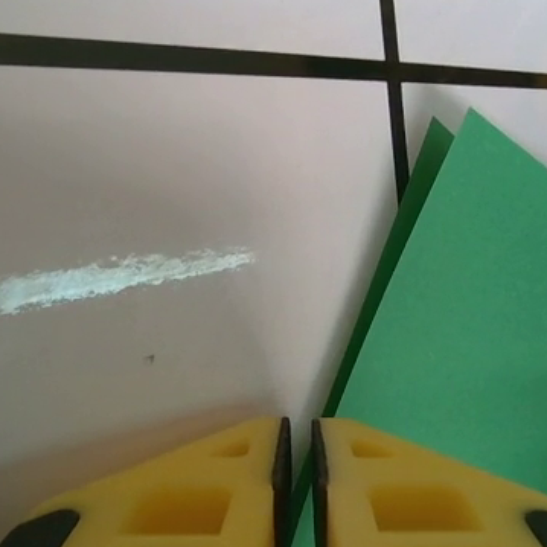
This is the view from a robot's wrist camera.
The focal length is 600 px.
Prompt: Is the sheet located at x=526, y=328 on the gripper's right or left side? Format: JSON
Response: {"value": "right"}

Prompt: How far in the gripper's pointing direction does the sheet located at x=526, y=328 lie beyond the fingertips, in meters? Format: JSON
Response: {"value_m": 0.048}

